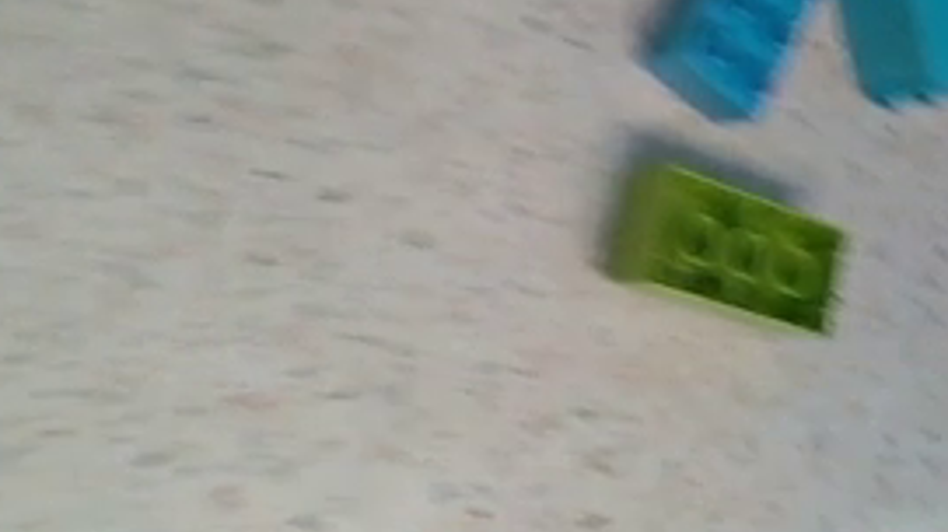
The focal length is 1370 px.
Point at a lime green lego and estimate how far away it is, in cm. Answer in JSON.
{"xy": [694, 236], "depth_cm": 35.9}
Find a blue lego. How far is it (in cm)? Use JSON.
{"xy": [725, 43], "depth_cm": 36.4}
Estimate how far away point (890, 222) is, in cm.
42.5
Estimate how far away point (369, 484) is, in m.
0.322
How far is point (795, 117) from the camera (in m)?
0.404
